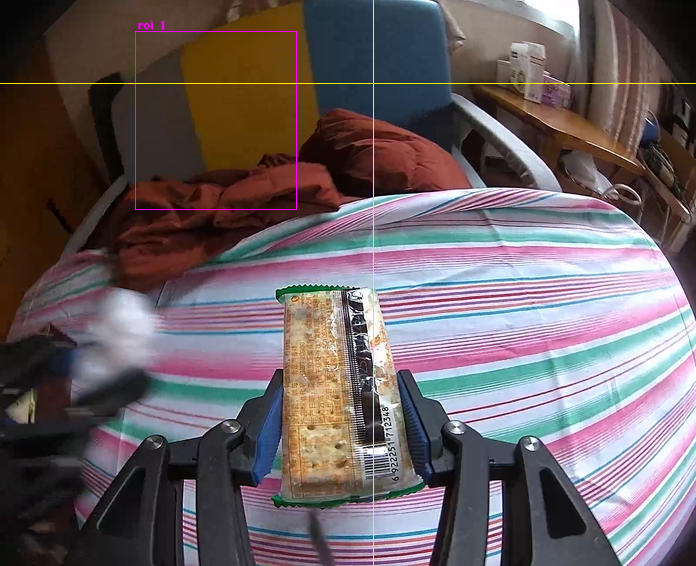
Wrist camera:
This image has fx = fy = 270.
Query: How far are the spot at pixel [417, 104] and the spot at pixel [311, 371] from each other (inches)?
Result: 30
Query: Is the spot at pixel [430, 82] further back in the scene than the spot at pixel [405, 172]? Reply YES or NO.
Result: YES
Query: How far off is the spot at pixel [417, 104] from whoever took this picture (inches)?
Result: 22
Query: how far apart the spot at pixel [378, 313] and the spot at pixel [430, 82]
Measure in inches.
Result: 29
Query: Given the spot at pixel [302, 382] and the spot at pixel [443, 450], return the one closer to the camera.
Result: spot at pixel [443, 450]
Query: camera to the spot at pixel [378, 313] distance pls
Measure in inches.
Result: 5
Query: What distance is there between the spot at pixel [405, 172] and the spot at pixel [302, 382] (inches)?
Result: 14
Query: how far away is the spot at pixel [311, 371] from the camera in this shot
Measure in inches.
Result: 4
